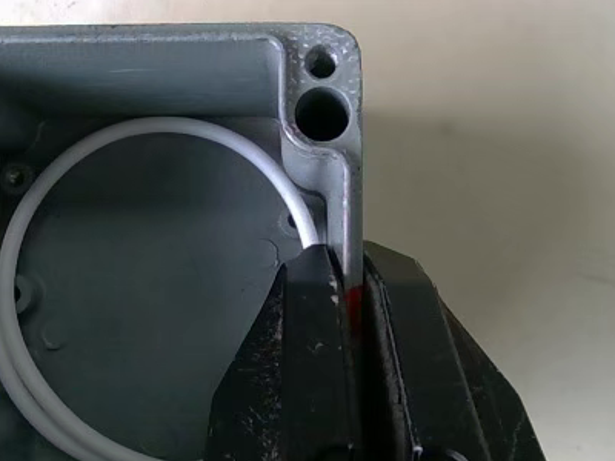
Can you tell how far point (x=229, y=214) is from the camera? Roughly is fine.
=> 113 mm
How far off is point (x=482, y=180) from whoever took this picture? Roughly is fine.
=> 130 mm
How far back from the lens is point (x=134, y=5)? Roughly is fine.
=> 133 mm
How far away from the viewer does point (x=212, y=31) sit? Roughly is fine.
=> 79 mm
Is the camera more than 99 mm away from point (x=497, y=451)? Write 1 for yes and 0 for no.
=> 0
